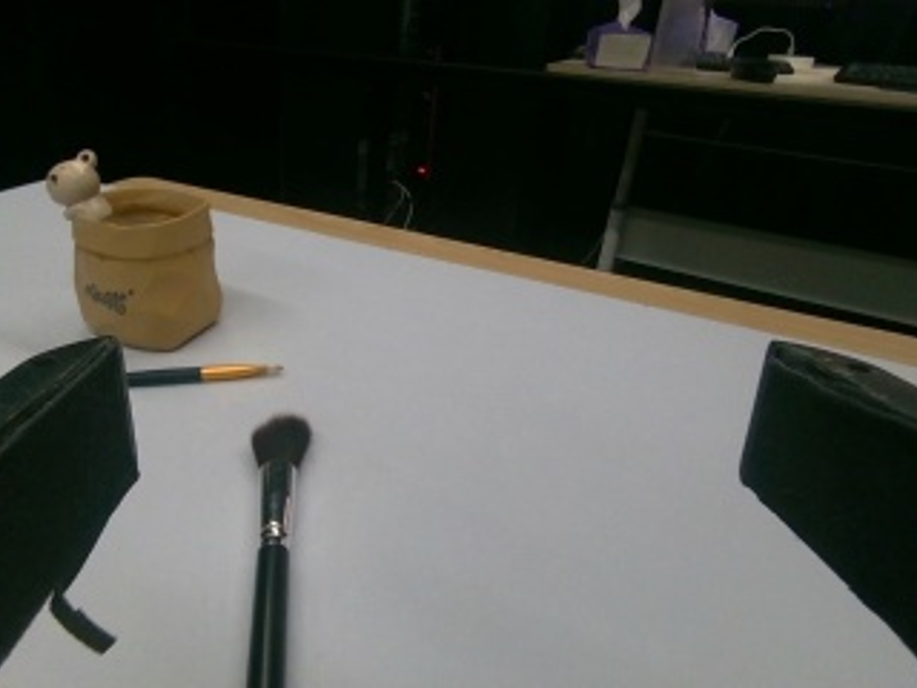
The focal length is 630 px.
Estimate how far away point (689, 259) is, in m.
1.596
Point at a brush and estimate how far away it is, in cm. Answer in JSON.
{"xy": [282, 437], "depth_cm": 27.2}
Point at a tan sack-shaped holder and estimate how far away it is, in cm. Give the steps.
Position in the image: (147, 290)
Edges: (76, 275), (213, 255)
Size in pixels = √((213 − 76)² + (275 − 255)²) = 138 px
Physical size ≈ 7.6 cm
Depth = focal length × physical size / size in pixels = 630 × 7.6 / 138 = 34.7 cm
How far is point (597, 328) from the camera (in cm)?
40.0
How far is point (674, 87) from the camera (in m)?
1.002
